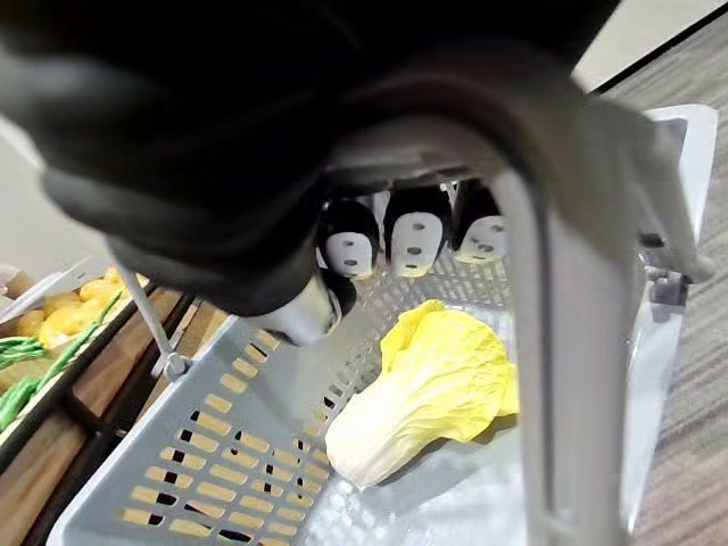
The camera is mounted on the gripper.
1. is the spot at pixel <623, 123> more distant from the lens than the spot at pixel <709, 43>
No.
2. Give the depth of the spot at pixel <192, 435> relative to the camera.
Approximately 23.2 cm.
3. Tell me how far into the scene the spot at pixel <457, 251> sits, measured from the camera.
Approximately 10.1 cm.
